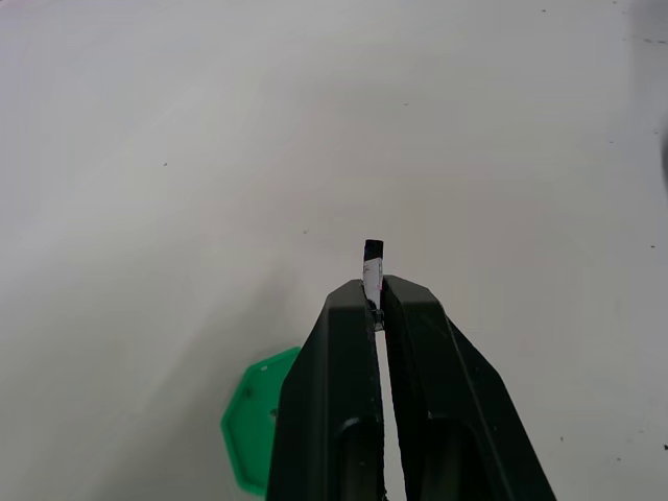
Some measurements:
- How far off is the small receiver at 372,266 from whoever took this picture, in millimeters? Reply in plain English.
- The estimated depth of the small receiver at 372,266 from the camera is 100 millimeters.
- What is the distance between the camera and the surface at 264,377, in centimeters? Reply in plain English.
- The range from the camera to the surface at 264,377 is 13.7 centimeters.
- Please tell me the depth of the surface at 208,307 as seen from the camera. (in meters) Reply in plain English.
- The estimated depth of the surface at 208,307 from the camera is 0.155 meters.
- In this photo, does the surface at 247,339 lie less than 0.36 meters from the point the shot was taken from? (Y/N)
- Y
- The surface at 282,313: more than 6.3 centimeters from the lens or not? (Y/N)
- Y
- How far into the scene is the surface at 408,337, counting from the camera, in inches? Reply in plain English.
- From the lens, the surface at 408,337 is about 2.8 inches away.
